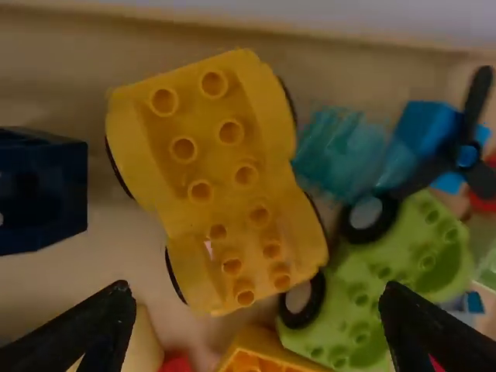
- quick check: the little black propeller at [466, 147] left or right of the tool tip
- Right.
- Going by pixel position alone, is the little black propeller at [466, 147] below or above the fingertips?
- Above.
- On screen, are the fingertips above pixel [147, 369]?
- Yes.
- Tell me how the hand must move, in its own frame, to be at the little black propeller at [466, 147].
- Right by 8.7 cm, up by 3.4 cm, forward by 4.8 cm.
